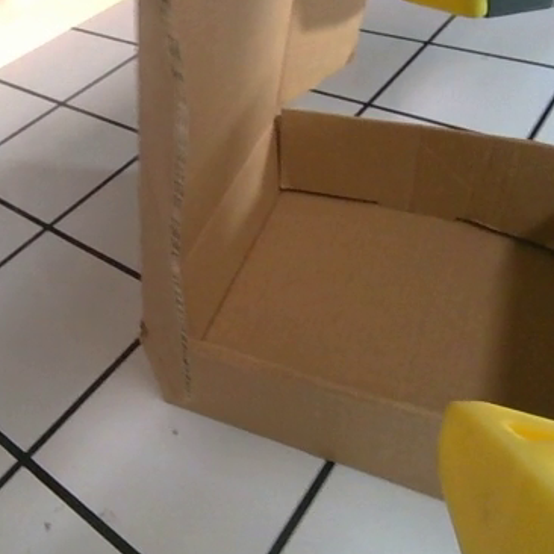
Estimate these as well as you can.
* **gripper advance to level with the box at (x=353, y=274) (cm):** 18
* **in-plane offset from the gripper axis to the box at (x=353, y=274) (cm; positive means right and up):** (7, -8)
